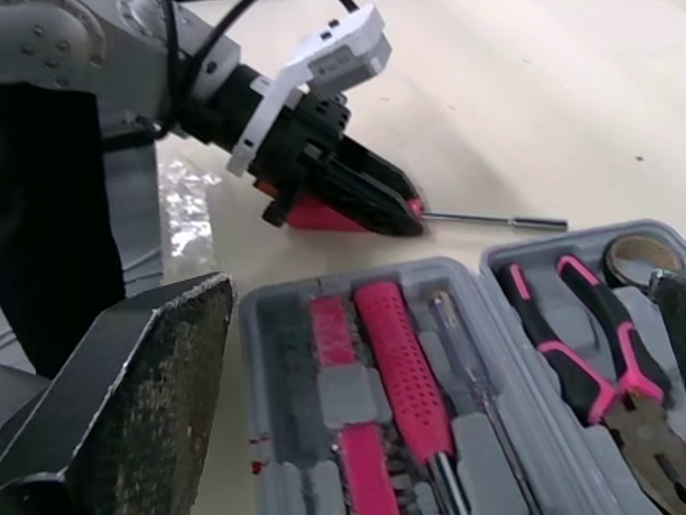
Is the spot at column 490, row 509 located more distant from the camera compared to the spot at column 431, row 261?
A) Yes
B) No
Answer: B) No
From the spot at column 139, row 100, how far is the spot at column 81, row 72?
A) 29 mm
B) 48 mm
Answer: A) 29 mm
As seen in the photo, which lies farther from the camera: the spot at column 443, row 194 or the spot at column 81, row 72?
A) the spot at column 443, row 194
B) the spot at column 81, row 72
Answer: A) the spot at column 443, row 194
What's the length of the vector from the spot at column 431, row 261 to the spot at column 318, row 158?
A) 143 mm
B) 82 mm
Answer: B) 82 mm
Where along the depth axis is the spot at column 493, row 340, counting from the camera?
A) 144 mm
B) 74 mm
C) 280 mm
D) 545 mm
Answer: C) 280 mm
Looking at this photo, what's the depth of the spot at column 139, row 100?
A) 102 mm
B) 57 mm
C) 181 mm
D) 322 mm
Answer: D) 322 mm
